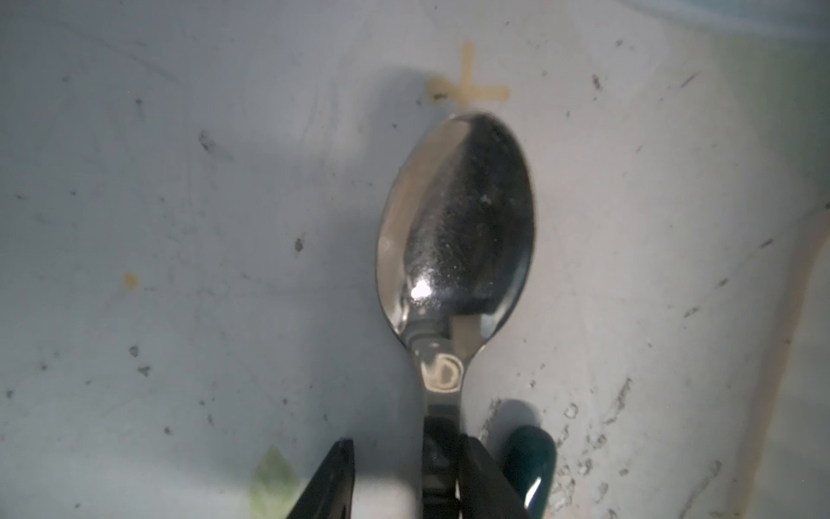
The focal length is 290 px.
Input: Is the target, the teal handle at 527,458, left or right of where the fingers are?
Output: right
